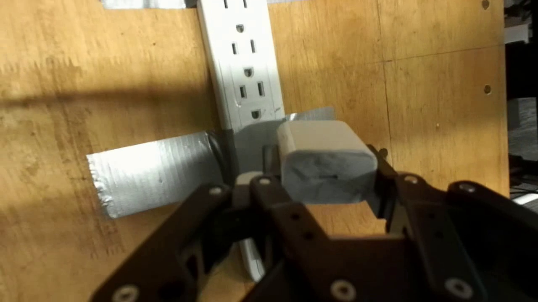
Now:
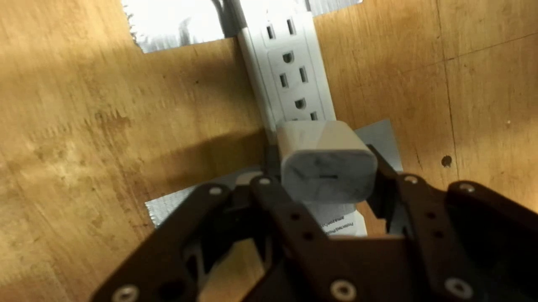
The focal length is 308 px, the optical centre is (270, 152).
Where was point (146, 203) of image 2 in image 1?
[88, 156]
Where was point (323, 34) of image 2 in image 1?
[277, 20]
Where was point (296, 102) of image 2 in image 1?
[246, 70]
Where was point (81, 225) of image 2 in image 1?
[13, 170]
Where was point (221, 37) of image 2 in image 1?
[182, 6]
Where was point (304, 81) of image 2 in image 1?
[254, 52]
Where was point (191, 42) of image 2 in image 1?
[153, 6]
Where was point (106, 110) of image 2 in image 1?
[58, 57]
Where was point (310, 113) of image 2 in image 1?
[257, 84]
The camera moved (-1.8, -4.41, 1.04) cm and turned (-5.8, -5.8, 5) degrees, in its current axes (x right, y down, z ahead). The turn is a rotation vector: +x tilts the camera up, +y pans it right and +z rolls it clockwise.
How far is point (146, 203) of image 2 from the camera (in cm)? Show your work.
Same point in image 1: (88, 156)
Lens distortion: small
Without the rotation = (88, 156) rotated by (5.8, 5.8, -5) degrees = (127, 139)
Parallax in y = 139 - 203 = -64 px
Pixels from centre = 139 - 152 = -13 px
Depth = (focal length * move down - pixels from centre * move ahead) / parallax = (308 * (-4.41) - (-13) * 1.04) / (-64) = (-1358.28 - (-13.52)) / (-64) = -1344.76 / (-64) = 21.0 cm
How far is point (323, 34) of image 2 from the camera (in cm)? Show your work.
Same point in image 1: (277, 20)
Lens distortion: small
Without the rotation = (277, 20) rotated by (5.8, 5.8, -5) degrees = (296, -21)
Parallax in y = -21 - 34 = -55 px
Pixels from centre = -21 - 152 = -173 px
Depth = (focal length * move down - pixels from centre * move ahead) / parallax = (308 * (-4.41) - (-173) * 1.04) / (-55) = (-1358.28 - (-179.92)) / (-55) = -1178.36 / (-55) = 21.4 cm
